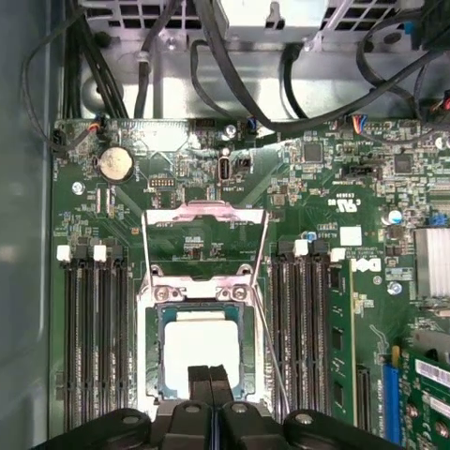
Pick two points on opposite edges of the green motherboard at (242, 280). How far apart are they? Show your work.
True size: about 22.5 cm
Endpoints: (52, 275), (417, 286)
Apparent size = sqrt((417 - 52)^2 + (286 - 275)^2) = 365 px
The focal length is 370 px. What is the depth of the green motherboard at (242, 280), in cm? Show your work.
Depth = focal length * true size / apparent size = 370 * 22.5 / 365 = 22.8 cm
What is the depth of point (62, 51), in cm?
25.1
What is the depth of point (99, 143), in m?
0.231
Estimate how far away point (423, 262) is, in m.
0.224
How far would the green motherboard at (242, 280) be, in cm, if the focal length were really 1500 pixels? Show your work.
Depth = focal length * true size / apparent size = 1500 * 22.5 / 365 = 92.5 cm
